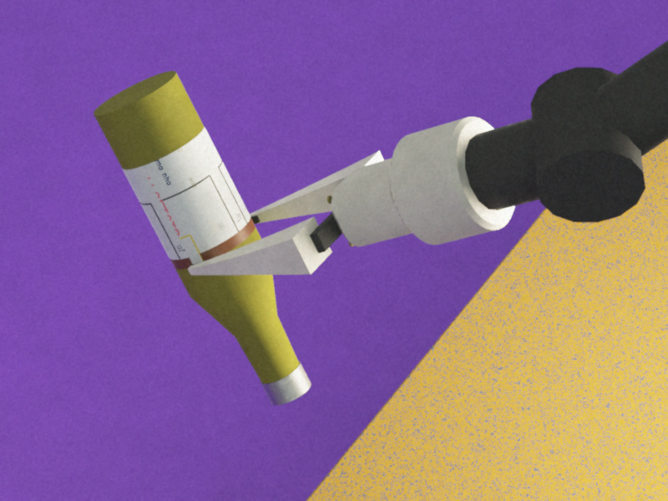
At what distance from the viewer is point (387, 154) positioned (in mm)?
2792

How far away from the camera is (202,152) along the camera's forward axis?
4.419 ft

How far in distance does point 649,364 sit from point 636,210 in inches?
6.97

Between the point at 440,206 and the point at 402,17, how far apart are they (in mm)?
1754

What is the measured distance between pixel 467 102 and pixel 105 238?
21.15 inches

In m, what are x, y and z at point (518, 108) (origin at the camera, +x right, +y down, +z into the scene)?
(0.251, -0.193, 2.851)

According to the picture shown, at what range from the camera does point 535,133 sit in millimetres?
1212

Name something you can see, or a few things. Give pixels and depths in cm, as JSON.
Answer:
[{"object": "bottle", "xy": [199, 220], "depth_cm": 134.8}]

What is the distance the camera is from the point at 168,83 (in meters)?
1.334

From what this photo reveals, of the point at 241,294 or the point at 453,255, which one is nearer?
the point at 241,294

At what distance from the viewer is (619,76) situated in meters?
1.197

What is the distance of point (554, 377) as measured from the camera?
1771mm

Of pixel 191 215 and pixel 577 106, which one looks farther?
pixel 191 215

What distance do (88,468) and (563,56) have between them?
36.52 inches

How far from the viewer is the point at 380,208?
1273 mm

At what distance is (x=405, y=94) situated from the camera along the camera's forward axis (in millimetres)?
2867

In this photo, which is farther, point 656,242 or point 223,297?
point 656,242

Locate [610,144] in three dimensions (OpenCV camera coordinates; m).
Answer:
(0.155, -0.060, 1.175)
